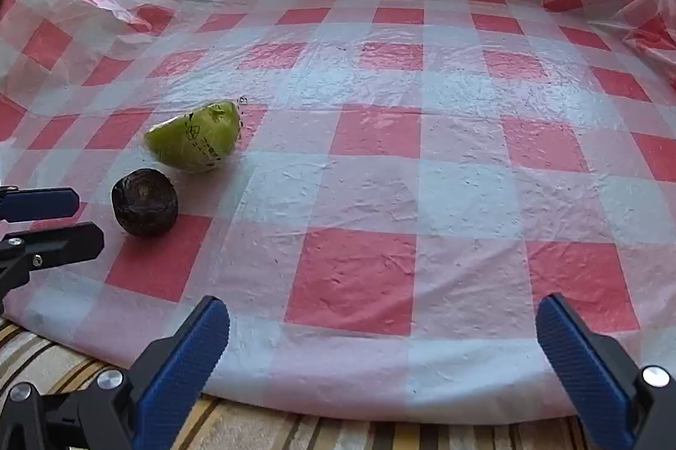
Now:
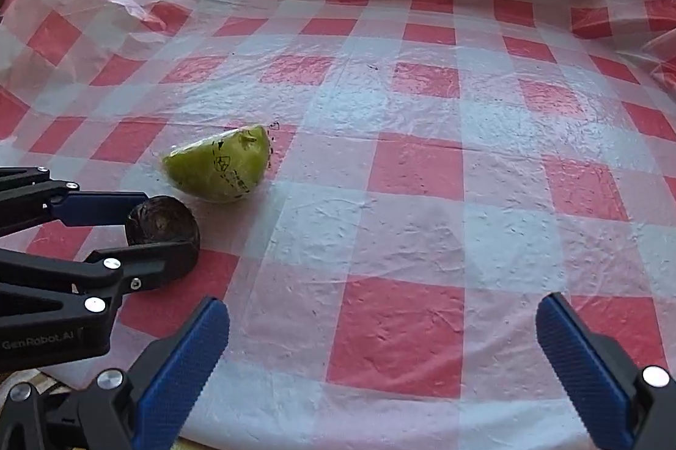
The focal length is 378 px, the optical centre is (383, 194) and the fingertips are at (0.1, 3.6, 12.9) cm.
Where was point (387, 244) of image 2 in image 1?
[345, 199]
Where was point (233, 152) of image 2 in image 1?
[203, 122]
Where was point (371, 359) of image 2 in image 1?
[326, 300]
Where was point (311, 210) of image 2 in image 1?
[277, 174]
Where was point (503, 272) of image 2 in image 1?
[455, 220]
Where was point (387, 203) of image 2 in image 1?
[347, 164]
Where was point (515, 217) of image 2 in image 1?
[470, 170]
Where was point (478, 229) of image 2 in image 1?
[432, 183]
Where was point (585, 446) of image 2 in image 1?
[542, 387]
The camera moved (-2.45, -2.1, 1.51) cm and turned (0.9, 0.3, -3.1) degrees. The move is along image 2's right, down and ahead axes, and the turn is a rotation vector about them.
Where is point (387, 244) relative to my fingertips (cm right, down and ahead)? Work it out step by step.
Same point in image 1: (345, 199)
Lens distortion: small
With the camera's turn undone = (345, 199) rotated by (-0.9, -0.3, 3.1) degrees = (343, 203)
Shift in x = 343 - 387 = -44 px
Pixels from centre = 343 - 383 = -40 px
Depth = (focal length × move right - pixels from centre × move ahead) / shift = (378 × (-2.45) - (-40) × 1.51) / (-44) = (-926.1 - (-60.4)) / (-44) = -865.7 / (-44) = 19.7 cm
Right of the camera = (x - centre x) × depth / focal length = (387 - 383) × 19.7 / 378 = 0.2 cm
Down from the camera = (y - centre y) × depth / focal length = (244 - 194) × 19.7 / 378 = 2.6 cm
Offset = (right, down, depth) - fingertips = (0.2, 2.6, 19.7) - (0.1, 3.6, 12.9) = (0.1, -1.0, 6.8) cm
Between the fingers? no
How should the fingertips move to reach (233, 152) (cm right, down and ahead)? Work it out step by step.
Same point in image 1: (203, 122)
Lens distortion: too large to triangulate
Depth by eye ≈ 17.7 cm
Right of the camera ≈ -7.5 cm
Down from the camera ≈ -2.1 cm
Offset = (right, down, depth) - fingertips = (-7.5, -2.1, 17.7) - (0.1, 3.6, 12.9) = (-7.6, -5.7, 4.8) cm
Between the fingers? no
